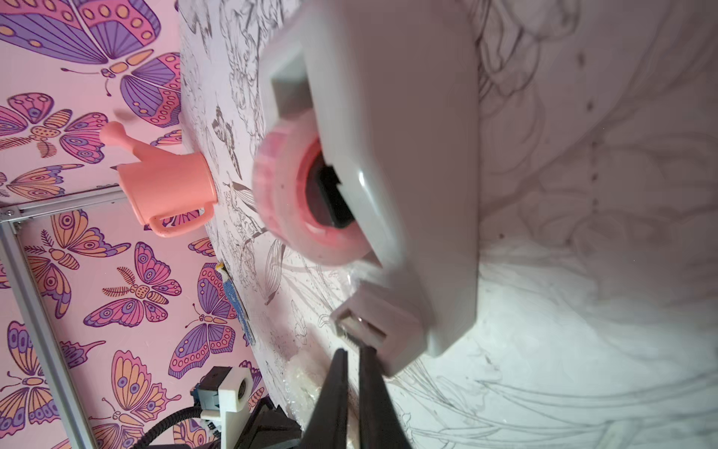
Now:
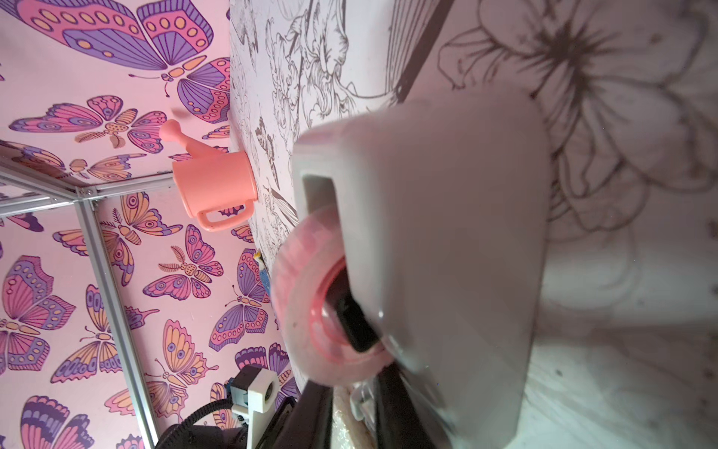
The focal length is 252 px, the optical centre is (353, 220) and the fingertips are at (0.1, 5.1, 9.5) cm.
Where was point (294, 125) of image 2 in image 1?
[254, 101]
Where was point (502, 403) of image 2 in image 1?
[464, 289]
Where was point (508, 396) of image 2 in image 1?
[467, 280]
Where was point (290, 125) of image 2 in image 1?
[250, 103]
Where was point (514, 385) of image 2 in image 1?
[470, 268]
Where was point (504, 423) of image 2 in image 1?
[466, 311]
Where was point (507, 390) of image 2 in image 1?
[466, 274]
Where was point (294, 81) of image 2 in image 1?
[252, 55]
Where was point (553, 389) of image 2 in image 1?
[499, 254]
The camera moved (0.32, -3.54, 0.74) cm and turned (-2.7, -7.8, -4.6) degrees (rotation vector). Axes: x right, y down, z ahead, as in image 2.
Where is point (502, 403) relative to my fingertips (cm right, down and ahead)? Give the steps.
Match in image 1: (464, 289)
Lens distortion: small
Without the rotation = (464, 289) rotated by (2.7, 7.8, 4.6) degrees = (500, 291)
Shift in y = 291 - 403 = -112 px
Pixels from centre = 291 - 220 = 71 px
Depth = (focal length * move down - pixels from centre * move ahead) / shift = (252 * (-3.54) - 71 * 0.74) / (-112) = (-892.08 - 52.54) / (-112) = -944.62 / (-112) = 8.4 cm
Right of the camera ≈ 5.0 cm
Down from the camera ≈ 5.7 cm
Offset = (right, down, depth) - fingertips = (5.0, 5.7, 8.4) - (0.1, 5.1, 9.5) = (4.9, 0.6, -1.1) cm
Would the fingertips close on that exact spot? maybe
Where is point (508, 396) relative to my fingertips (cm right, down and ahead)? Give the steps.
Match in image 1: (467, 280)
Lens distortion: small
Without the rotation = (467, 280) rotated by (2.7, 7.8, 4.6) degrees = (504, 282)
Shift in y = 282 - 396 = -114 px
Pixels from centre = 282 - 220 = 62 px
Depth = (focal length * move down - pixels from centre * move ahead) / shift = (252 * (-3.54) - 62 * 0.74) / (-114) = (-892.08 - 45.88) / (-114) = -937.96 / (-114) = 8.2 cm
Right of the camera ≈ 5.1 cm
Down from the camera ≈ 5.4 cm
Offset = (right, down, depth) - fingertips = (5.1, 5.4, 8.2) - (0.1, 5.1, 9.5) = (5.0, 0.3, -1.3) cm
Would the fingertips close on that exact spot? no
